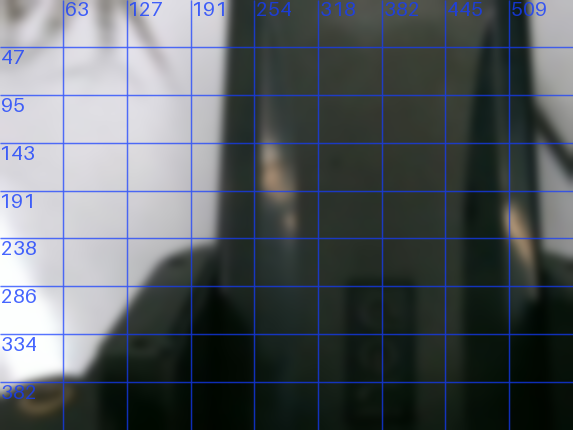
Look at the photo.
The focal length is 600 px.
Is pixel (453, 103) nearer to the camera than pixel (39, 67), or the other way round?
pixel (453, 103)
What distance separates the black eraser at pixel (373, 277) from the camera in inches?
3.0
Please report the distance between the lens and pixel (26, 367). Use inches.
4.5
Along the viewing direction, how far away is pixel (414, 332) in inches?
3.0
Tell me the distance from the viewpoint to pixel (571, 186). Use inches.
4.8
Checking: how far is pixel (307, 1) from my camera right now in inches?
3.4
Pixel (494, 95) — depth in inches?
3.3
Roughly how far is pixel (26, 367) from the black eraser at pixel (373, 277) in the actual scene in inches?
2.9
